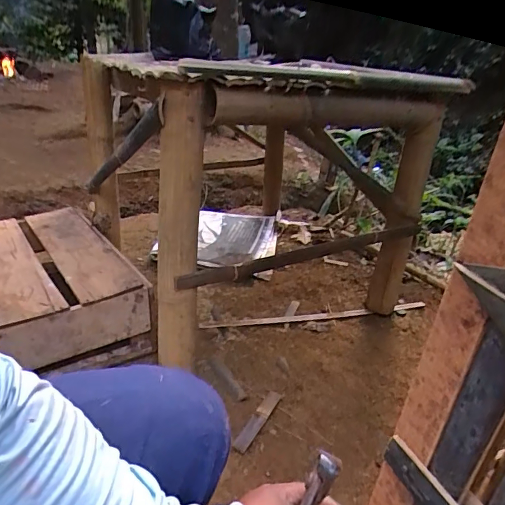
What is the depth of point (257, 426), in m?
0.935
